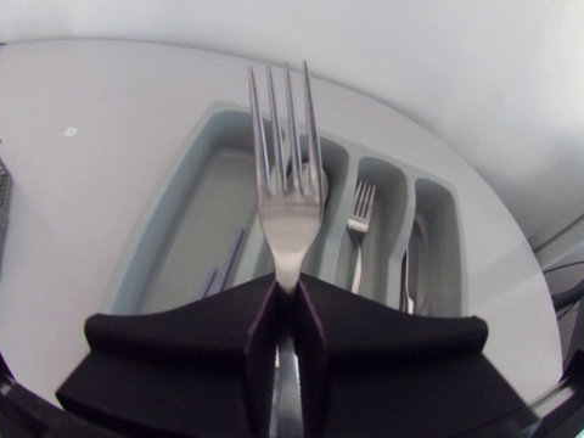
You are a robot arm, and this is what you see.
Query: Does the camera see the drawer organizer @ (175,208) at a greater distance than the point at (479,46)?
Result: Nope.
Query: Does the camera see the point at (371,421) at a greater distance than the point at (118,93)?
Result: Nope.
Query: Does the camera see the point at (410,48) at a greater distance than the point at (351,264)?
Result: Yep.
